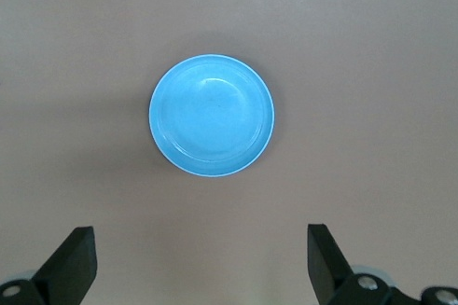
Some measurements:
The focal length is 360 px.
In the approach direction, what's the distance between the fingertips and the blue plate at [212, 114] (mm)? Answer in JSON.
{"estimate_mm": 428}
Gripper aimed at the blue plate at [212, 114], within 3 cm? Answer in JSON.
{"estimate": true}
